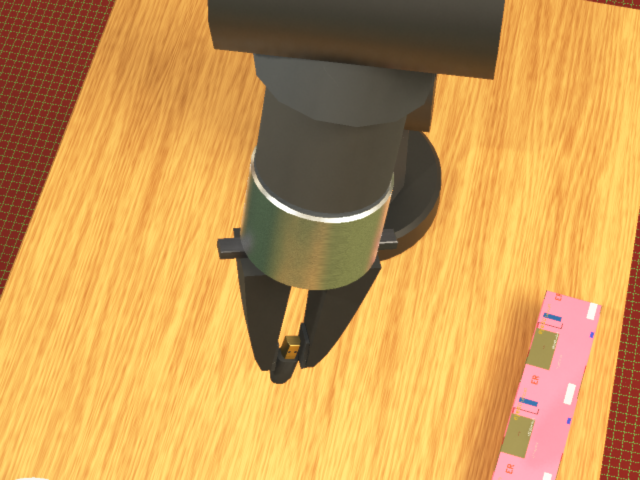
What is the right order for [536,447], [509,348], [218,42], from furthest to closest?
[509,348] → [536,447] → [218,42]

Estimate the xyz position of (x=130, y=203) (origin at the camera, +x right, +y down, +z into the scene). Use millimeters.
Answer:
(-161, -31, 1342)

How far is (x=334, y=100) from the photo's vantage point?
68.3 centimetres

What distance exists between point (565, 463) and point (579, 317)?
4.50 inches

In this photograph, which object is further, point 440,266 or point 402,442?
point 440,266

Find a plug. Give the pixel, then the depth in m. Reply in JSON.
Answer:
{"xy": [286, 359], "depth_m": 0.868}

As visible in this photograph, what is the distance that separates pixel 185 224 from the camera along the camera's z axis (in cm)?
133.0

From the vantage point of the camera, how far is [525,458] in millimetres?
1173

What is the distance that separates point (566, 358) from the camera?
47.93 inches

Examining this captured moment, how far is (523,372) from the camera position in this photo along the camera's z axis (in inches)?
47.68

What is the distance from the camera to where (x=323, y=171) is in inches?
28.49

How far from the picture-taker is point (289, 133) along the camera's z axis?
717 millimetres

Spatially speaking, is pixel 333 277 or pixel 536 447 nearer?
pixel 333 277

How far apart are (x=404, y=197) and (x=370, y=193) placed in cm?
56.0

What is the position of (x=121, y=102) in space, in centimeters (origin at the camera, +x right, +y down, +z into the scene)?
(-17.6, -12.2, 139.8)

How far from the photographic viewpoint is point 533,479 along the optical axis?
1165 millimetres

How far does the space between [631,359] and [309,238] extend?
5.336 ft

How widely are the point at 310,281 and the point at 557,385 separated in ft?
1.566
